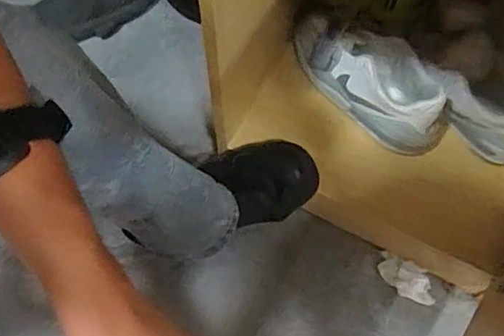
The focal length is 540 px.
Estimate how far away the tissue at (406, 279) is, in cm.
74.7
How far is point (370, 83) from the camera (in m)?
0.705
